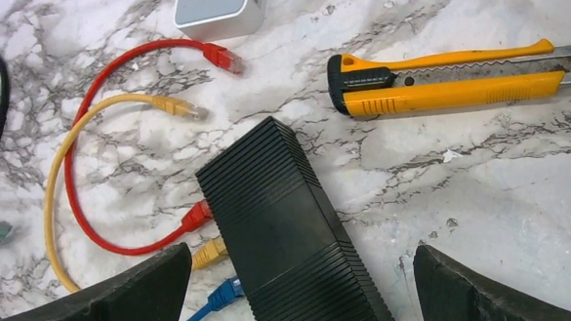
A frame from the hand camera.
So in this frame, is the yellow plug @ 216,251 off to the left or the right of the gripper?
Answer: left
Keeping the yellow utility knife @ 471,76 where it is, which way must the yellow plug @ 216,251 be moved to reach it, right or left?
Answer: right
